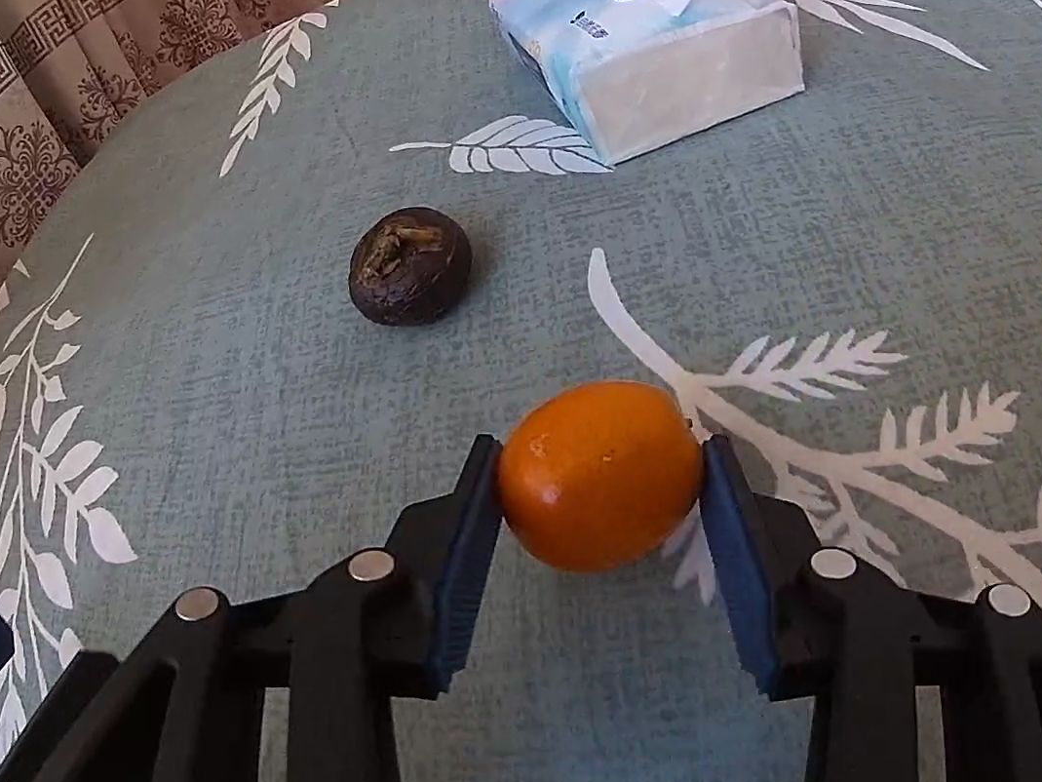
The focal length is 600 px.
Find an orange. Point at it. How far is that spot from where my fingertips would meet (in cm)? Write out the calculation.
Where the fingertips would meet: at (601, 468), depth ≈ 12.9 cm
Orange: at (600, 471), depth ≈ 10.4 cm
Ahead = object depth - fingertip depth = 10.4 - 12.9 = -2.5 cm
Right of the fingertips ≈ 0.0 cm
Down from the fingertips ≈ -0.7 cm
Straight-line distance = √(ahead² + right² + down²) = √((-2.5)² + 0.0² + (-0.7)²) = 2.6 cm
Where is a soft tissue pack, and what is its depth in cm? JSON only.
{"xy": [649, 44], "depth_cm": 18.8}
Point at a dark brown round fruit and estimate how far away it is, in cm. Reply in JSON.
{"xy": [410, 264], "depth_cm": 17.6}
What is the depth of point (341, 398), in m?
0.175
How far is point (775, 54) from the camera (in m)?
0.205
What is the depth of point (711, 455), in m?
0.115
